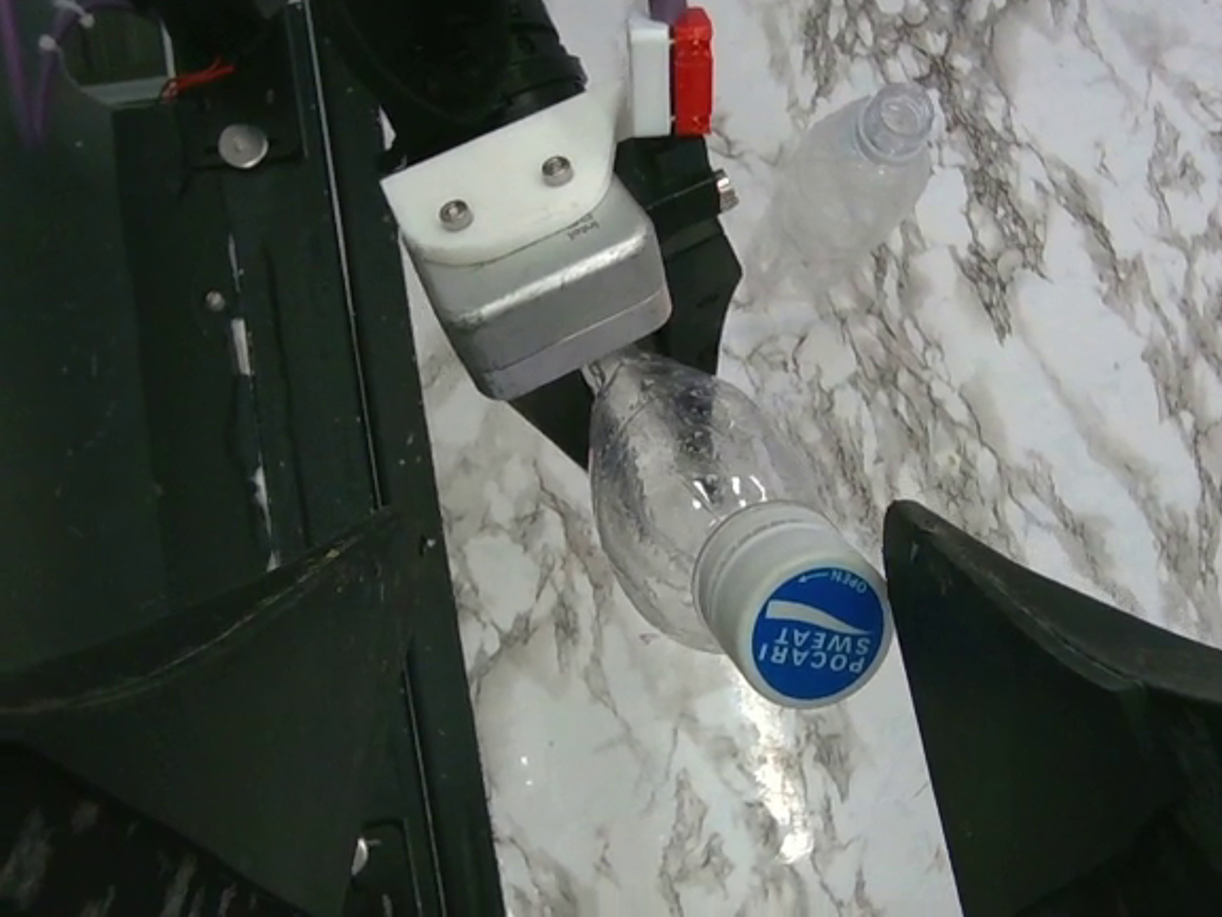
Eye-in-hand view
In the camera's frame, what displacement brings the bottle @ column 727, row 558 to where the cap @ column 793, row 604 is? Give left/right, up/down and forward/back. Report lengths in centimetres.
right by 1.0 / down by 0.6 / back by 1.3
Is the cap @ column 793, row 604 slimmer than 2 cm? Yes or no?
No.
